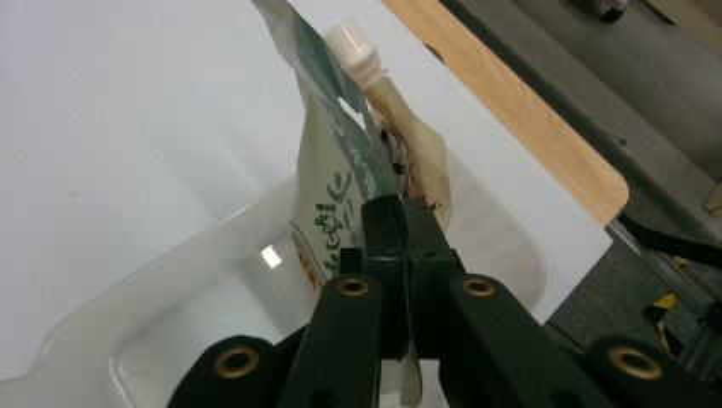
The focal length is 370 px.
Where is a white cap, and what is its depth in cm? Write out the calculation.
Pixel: (351, 48)
Edge pixels: (334, 25), (374, 79)
Span in the image = sqrt((374 - 334)**2 + (79 - 25)**2) = 67 px
Physical span ~ 2.5 cm
Depth = focal length * physical span / span in the image = 370 * 2.5 / 67 = 13.8 cm
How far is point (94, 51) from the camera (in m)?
0.302
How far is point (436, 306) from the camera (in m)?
0.077
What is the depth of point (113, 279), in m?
0.238
